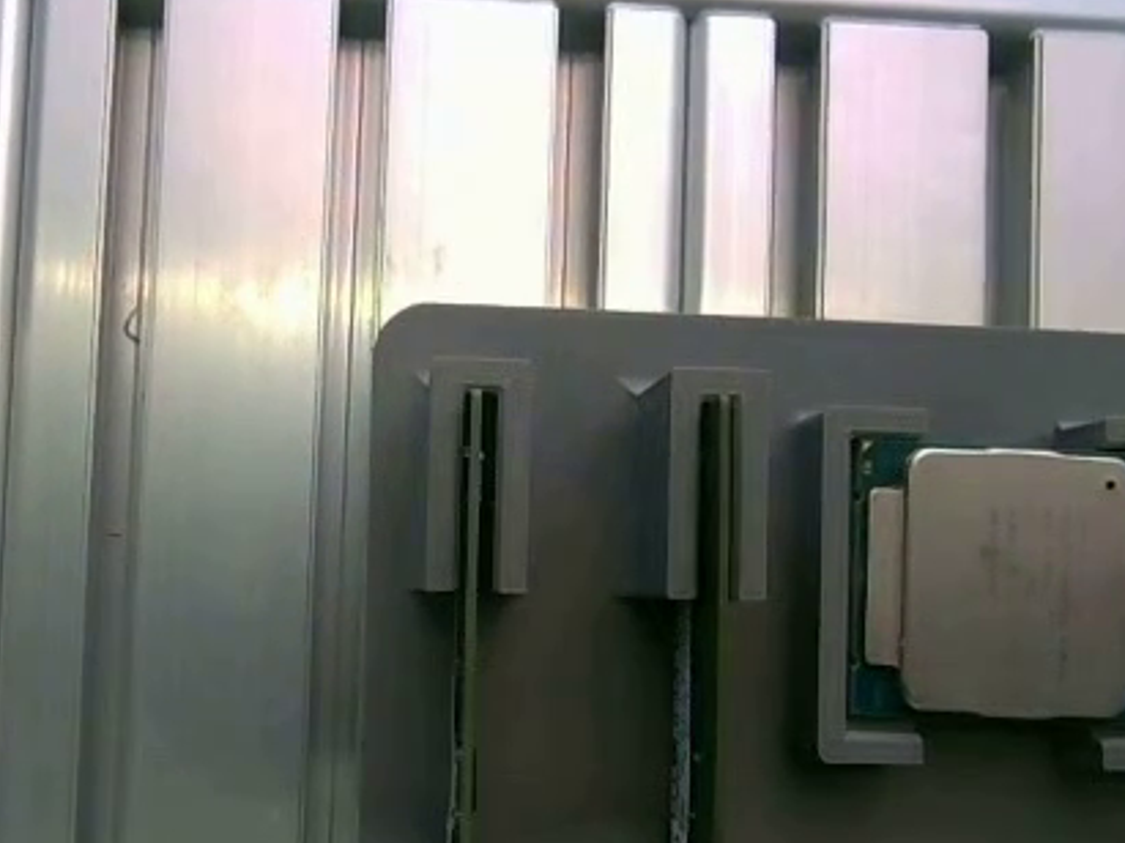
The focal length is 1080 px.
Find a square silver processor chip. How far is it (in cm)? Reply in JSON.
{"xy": [1016, 532], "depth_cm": 17.2}
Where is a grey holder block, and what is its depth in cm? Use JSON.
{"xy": [450, 373], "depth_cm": 16.3}
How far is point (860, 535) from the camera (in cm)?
17.5
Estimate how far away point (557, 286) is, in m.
0.19
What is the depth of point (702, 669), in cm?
16.7
